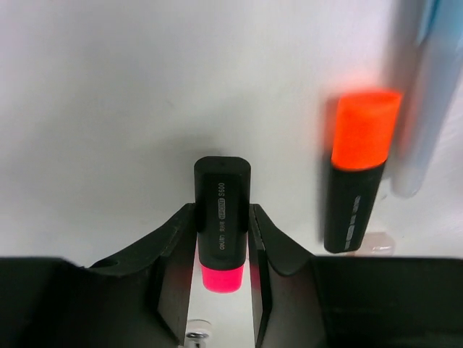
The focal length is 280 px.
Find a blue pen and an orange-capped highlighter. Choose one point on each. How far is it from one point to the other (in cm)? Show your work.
Blue pen: pixel (441, 29), depth ≈ 9.9 cm
Orange-capped highlighter: pixel (367, 114), depth ≈ 11.6 cm
Difference across the image ≈ 3.2 cm
Depth difference = 11.6 - 9.9 = 1.7 cm
Straight-line distance = √(difference across the image² + depth difference²) = √(3.2² + 1.7²) = 3.6 cm
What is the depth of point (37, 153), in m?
0.134
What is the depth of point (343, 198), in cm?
14.7
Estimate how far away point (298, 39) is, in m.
0.112
